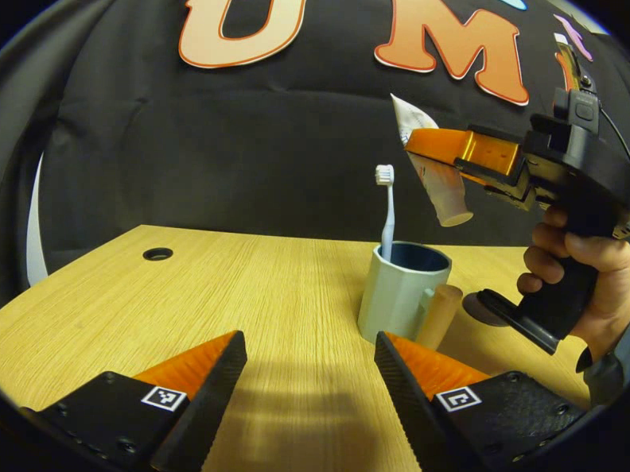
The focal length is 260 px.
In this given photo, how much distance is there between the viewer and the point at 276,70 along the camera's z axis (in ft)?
1.238

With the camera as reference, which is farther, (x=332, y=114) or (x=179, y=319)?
(x=332, y=114)

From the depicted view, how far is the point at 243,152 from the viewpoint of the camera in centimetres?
45.9

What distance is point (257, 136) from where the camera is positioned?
1.451ft

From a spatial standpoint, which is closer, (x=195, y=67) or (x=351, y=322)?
(x=351, y=322)

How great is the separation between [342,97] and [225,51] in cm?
26.7

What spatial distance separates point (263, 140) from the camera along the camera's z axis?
0.447 metres

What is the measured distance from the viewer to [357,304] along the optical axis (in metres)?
0.328

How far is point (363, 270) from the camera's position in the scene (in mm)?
424

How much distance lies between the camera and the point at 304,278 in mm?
385

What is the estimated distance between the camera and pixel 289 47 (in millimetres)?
352

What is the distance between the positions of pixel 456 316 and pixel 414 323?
11.8 centimetres

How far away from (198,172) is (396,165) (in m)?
0.406

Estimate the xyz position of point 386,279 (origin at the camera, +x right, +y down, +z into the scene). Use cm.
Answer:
(6.5, 4.5, 22.4)

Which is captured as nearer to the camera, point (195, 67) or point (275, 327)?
point (275, 327)

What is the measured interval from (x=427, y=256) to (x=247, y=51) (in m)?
0.510

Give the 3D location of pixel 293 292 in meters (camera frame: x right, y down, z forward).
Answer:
(-0.029, 0.089, 0.347)

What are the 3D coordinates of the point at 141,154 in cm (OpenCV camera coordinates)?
(-39.0, -20.6, 44.9)

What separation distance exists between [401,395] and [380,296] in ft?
0.470

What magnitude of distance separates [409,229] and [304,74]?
1.391ft

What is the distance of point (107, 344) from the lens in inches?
7.30

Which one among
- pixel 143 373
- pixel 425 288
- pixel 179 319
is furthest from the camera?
pixel 179 319

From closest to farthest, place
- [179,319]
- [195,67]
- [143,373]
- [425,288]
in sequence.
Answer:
1. [143,373]
2. [425,288]
3. [179,319]
4. [195,67]
